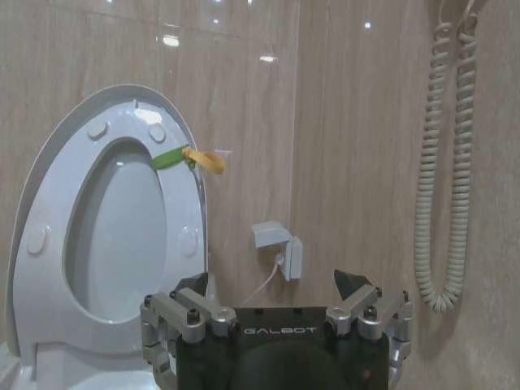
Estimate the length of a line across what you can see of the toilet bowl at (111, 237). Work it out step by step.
Real span ≈ 38.3 cm
Opposite edges: (13, 235), (206, 240)
Apparent span = sqrt((206 - 13)^2 + (240 - 235)^2) = 193 px
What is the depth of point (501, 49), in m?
0.28
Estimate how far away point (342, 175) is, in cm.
60.9
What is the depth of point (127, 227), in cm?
61.6
